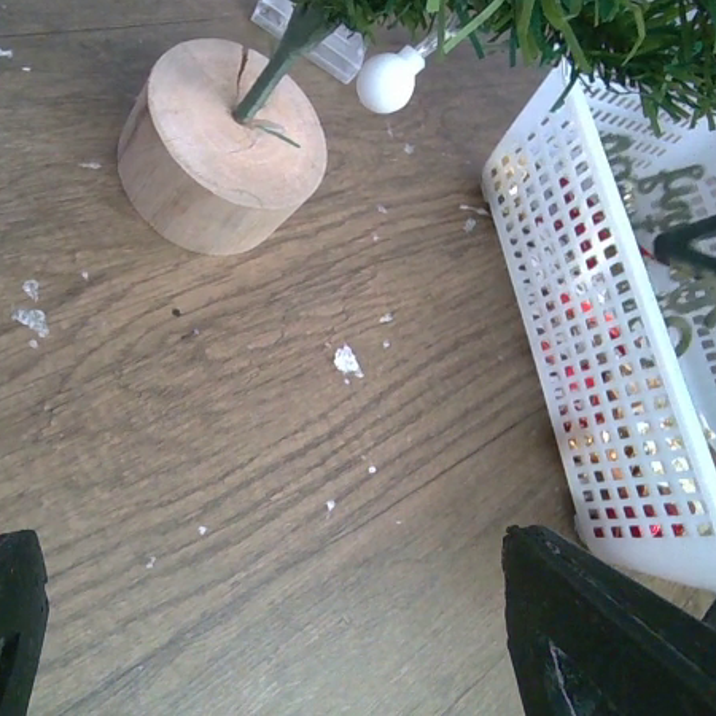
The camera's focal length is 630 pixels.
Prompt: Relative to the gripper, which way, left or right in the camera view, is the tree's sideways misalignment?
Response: Right

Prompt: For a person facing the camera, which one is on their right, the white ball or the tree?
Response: The white ball

